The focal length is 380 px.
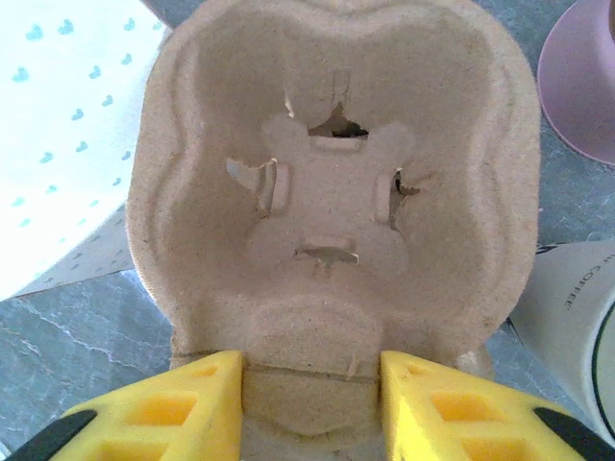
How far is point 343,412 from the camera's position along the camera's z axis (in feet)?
0.272

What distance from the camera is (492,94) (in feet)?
0.289

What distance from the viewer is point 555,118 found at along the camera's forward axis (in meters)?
0.209

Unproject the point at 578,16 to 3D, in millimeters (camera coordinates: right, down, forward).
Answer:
(132, -104, 184)

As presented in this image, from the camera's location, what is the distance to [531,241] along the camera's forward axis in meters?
0.083

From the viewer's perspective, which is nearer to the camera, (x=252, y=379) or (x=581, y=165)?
(x=252, y=379)

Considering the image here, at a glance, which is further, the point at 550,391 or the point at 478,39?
the point at 550,391

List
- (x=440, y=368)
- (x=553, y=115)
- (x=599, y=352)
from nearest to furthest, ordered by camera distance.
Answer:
1. (x=440, y=368)
2. (x=599, y=352)
3. (x=553, y=115)

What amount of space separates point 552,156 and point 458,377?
195 mm

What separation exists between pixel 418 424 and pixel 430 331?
29mm

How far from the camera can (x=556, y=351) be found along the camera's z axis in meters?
0.139

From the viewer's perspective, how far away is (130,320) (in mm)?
254

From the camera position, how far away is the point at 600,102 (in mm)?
174

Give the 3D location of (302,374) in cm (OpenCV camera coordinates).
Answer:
(-0.2, 3.3, 8.3)

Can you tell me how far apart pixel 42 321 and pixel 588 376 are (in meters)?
0.313

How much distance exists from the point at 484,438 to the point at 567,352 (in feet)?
0.320

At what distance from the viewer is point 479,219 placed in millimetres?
87
